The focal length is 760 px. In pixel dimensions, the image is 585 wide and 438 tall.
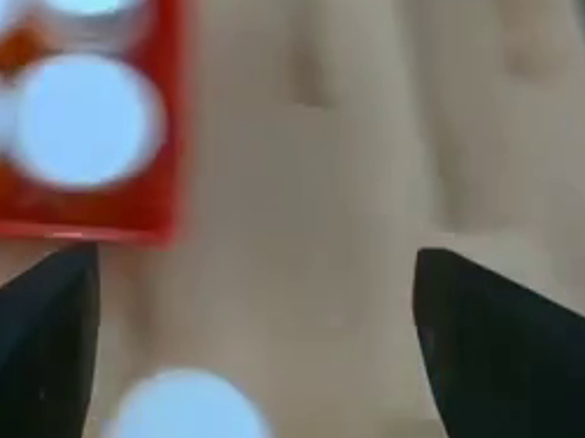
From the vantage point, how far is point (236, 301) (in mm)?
291

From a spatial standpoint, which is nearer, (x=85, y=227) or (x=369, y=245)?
(x=85, y=227)

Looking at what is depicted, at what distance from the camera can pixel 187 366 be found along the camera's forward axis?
0.280 metres

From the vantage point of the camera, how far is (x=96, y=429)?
0.868 feet

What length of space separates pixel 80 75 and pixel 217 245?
0.307 feet

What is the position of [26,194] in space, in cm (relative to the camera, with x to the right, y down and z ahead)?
(-8.3, -0.8, 22.8)

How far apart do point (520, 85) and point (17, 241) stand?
9.12 inches

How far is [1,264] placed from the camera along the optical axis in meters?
0.272

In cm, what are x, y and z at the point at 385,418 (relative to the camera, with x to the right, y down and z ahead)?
(3.3, 7.3, 29.3)

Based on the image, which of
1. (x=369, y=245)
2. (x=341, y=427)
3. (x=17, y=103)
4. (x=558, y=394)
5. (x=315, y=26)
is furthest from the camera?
(x=315, y=26)

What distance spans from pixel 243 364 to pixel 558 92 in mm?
193

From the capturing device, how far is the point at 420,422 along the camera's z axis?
296 mm

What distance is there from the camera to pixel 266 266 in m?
0.298

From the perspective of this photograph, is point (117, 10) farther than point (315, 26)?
No

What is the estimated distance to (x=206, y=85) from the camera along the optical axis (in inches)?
12.39

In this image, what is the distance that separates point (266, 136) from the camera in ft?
1.033

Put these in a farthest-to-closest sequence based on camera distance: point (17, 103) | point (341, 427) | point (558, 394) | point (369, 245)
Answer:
point (369, 245) > point (341, 427) > point (17, 103) > point (558, 394)

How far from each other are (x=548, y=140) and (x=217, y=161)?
15.0 centimetres

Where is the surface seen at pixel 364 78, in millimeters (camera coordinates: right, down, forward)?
(31, -62, 335)

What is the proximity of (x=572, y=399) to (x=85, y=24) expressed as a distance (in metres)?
0.201

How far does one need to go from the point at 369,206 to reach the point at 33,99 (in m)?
0.148

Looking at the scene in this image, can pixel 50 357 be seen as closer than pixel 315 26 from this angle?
Yes

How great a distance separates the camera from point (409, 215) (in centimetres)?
32.1
